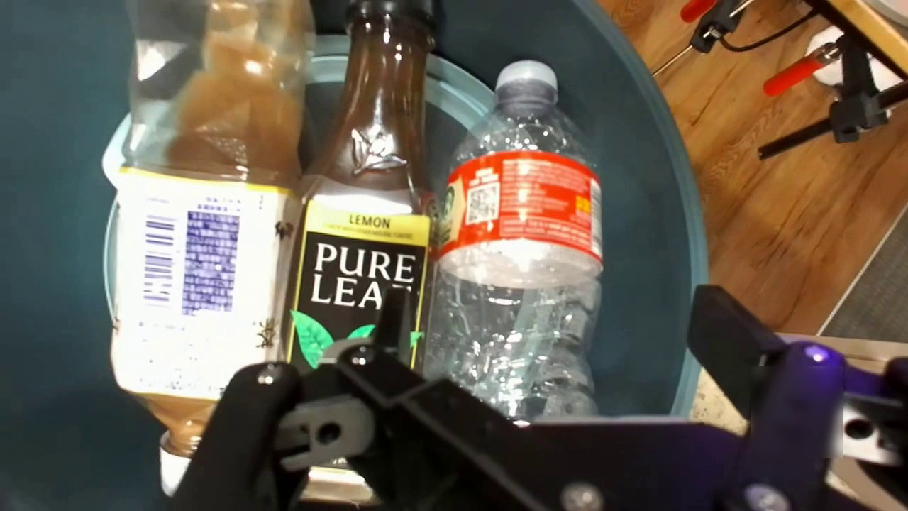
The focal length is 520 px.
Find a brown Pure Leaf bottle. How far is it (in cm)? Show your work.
Pixel: (367, 197)
Edges: (303, 182), (428, 190)
Apparent size = √((428 - 303)² + (190 - 182)²) = 125 px
Real size ≈ 5.2 cm
Distance = focal length · real size / apparent size = 520 · 5.2 / 125 = 21.6 cm
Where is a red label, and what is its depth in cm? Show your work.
Pixel: (525, 194)
Edges: (445, 202), (600, 208)
Apparent size = √((600 - 445)² + (208 - 202)²) = 155 px
Real size ≈ 6.2 cm
Distance = focal length · real size / apparent size = 520 · 6.2 / 155 = 20.8 cm
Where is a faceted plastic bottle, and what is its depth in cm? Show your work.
Pixel: (515, 300)
Edges: (438, 237), (601, 244)
Apparent size = √((601 - 438)² + (244 - 237)²) = 163 px
Real size ≈ 6.4 cm
Distance = focal length · real size / apparent size = 520 · 6.4 / 163 = 20.4 cm
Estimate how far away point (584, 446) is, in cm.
8.8
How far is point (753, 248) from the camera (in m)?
1.29
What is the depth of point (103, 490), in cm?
22.2
